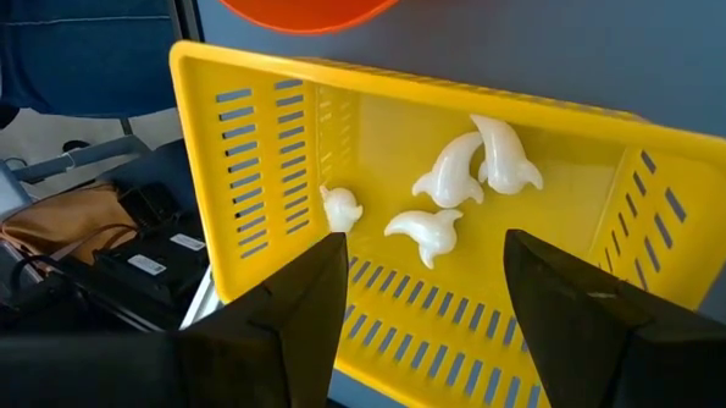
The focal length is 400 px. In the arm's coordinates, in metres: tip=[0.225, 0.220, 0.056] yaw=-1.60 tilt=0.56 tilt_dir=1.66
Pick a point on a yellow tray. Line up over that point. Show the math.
Yellow tray: pixel (683, 200)
Going straight down, the gripper lands at: (487, 191)
Error right in the picture ≈ 0.053 m
Error up in the picture ≈ 0.025 m, ignoring height (the point only appears below the landing spot because of the viewpoint)
Picture right, in the arm's axes = (cos(yaw), sin(yaw)) = (cos(-1.60), sin(-1.60)) = (-0.029, -1.000)
Picture up, in the arm's axes = (-sin(yaw), cos(yaw)) = (1.000, -0.029)
Move = error right × picture right + error up × picture up = 0.053 × (-0.029, -1.000) + 0.025 × (1.000, -0.029) = (0.023, -0.054) m
New position = tip + move = (0.225, 0.220) + (0.023, -0.054) = (0.248, 0.166) m
Distance to move = √(0.023² + (-0.054)²) = 0.059 m
Lined up already (within 0.02 m)? 0.059 ≥ 0.02, so no
